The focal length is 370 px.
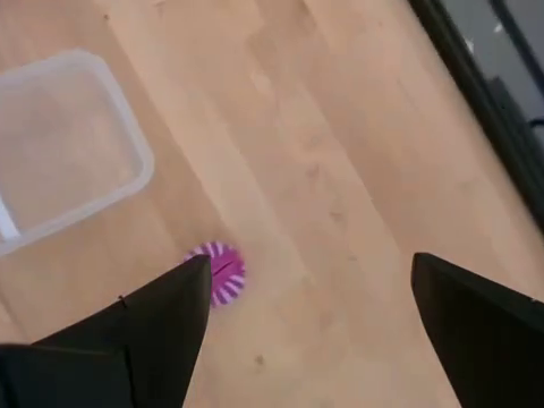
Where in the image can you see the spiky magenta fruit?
(215, 275)

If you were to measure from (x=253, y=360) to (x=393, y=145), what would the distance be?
0.256 metres

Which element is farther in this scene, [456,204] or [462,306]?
[456,204]

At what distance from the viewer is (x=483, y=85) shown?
40.0cm

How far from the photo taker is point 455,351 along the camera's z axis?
0.084 meters

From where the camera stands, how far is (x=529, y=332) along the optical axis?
0.062 metres

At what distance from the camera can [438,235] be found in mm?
382

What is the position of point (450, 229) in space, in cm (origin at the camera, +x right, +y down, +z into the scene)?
(18.9, 2.7, 38.5)

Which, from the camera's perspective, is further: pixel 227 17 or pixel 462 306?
pixel 227 17

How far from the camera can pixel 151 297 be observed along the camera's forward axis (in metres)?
0.076

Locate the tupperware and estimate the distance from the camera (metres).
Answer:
[19,160], 0.318 metres

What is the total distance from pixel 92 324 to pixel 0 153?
12.95 inches

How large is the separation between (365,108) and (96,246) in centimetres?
29.4

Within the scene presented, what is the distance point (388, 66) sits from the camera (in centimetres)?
39.6

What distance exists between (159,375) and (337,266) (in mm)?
302

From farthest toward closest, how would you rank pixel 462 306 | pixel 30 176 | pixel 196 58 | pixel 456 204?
pixel 456 204 → pixel 196 58 → pixel 30 176 → pixel 462 306

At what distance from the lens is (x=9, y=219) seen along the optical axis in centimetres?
31.0

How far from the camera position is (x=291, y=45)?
37.8 cm

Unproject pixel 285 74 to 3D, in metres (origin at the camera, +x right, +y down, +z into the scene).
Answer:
(0.013, -0.132, 0.373)
